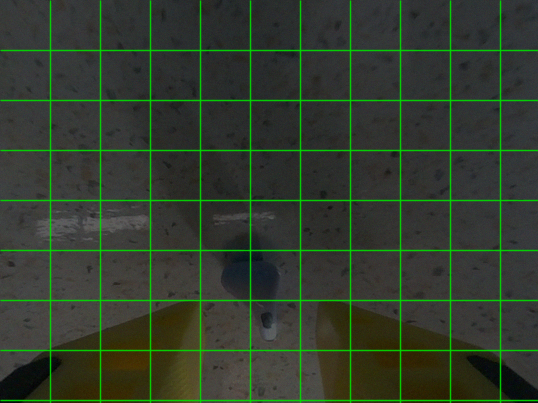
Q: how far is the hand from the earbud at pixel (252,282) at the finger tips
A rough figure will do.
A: 1 cm away.
